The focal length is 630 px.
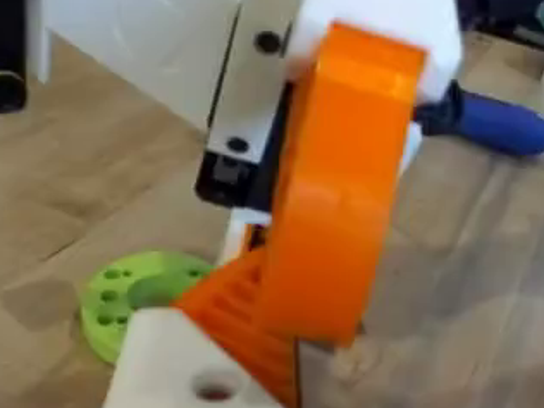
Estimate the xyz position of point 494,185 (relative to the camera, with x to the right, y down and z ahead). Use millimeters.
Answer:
(208, -18, 576)

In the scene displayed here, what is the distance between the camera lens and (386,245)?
489 mm

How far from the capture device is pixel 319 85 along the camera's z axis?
105 millimetres

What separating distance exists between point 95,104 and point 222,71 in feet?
1.417

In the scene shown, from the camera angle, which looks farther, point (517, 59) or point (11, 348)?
point (517, 59)

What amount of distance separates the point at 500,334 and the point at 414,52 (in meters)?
0.343

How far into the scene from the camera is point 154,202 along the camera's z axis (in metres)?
0.490

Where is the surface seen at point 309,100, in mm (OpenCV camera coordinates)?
(6, -17, 106)

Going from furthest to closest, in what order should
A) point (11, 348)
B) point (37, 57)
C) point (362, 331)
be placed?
point (362, 331)
point (11, 348)
point (37, 57)

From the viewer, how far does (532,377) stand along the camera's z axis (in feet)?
1.251

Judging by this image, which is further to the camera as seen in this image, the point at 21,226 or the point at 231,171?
the point at 21,226

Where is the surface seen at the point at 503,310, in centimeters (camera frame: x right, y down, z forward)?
(16.2, 7.5, 42.9)

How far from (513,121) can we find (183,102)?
1.528 ft

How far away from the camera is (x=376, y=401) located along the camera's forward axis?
353 mm

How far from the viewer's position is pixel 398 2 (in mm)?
120

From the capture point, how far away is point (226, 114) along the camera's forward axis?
0.217 m

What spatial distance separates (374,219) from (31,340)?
0.316 m

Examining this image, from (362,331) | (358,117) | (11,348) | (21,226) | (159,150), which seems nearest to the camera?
(358,117)

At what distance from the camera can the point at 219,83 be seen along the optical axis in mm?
218

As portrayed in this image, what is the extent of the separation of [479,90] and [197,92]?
0.610 meters

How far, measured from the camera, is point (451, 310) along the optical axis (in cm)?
42.4

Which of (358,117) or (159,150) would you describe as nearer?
(358,117)

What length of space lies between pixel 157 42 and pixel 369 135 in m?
0.140
